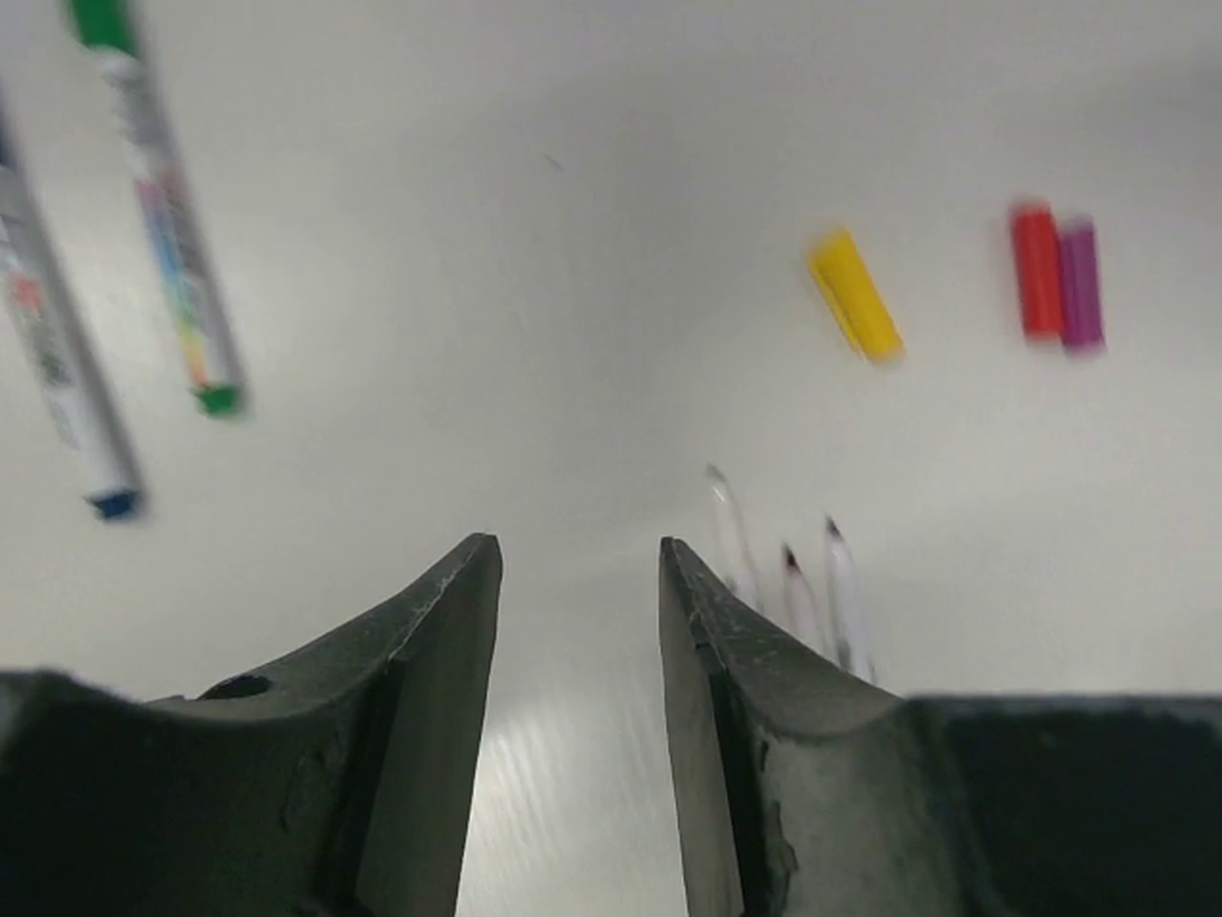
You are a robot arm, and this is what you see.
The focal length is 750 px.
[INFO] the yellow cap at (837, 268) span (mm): 41
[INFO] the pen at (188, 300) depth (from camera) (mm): 209
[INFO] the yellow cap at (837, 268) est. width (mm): 13
